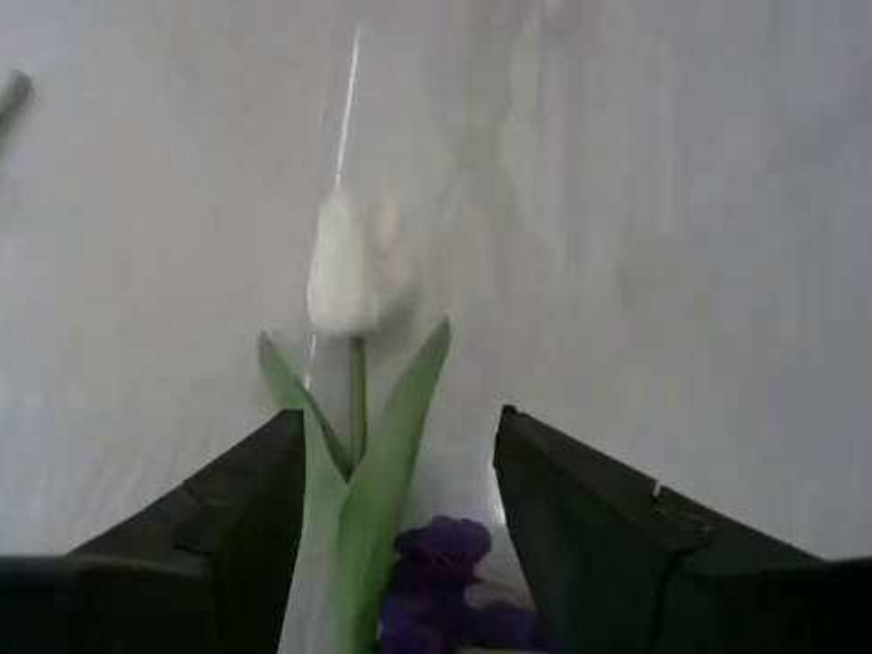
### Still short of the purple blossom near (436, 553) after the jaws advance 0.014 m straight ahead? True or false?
true

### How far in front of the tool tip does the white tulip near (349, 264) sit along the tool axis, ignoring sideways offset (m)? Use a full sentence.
The forward distance from the fingertips along the gripper's axis to the white tulip near (349, 264) is 0.089 m.

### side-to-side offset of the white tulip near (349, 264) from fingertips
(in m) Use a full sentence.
I need to move sideways to line up with the white tulip near (349, 264), and the move is 0.011 m left.

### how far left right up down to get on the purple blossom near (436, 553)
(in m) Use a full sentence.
To center the purple blossom near (436, 553) on the tool axis, the gripper moves 0.013 m right and 0.056 m down.

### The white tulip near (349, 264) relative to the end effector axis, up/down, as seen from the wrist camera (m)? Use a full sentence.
In the gripper's own frame, the white tulip near (349, 264)'s up/down displacement from the approach line is 0.011 m up.

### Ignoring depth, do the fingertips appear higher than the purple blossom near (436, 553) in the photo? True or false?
True.

